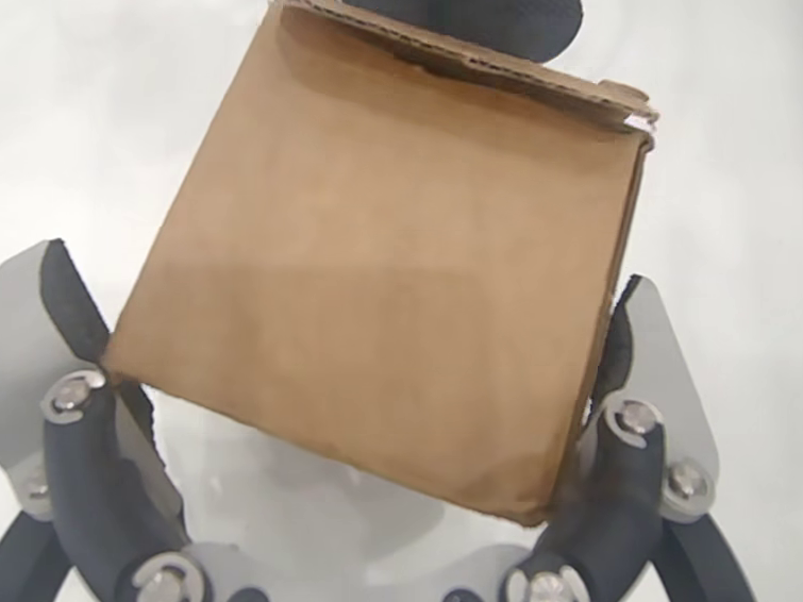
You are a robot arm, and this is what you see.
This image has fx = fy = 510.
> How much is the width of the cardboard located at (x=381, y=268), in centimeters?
8
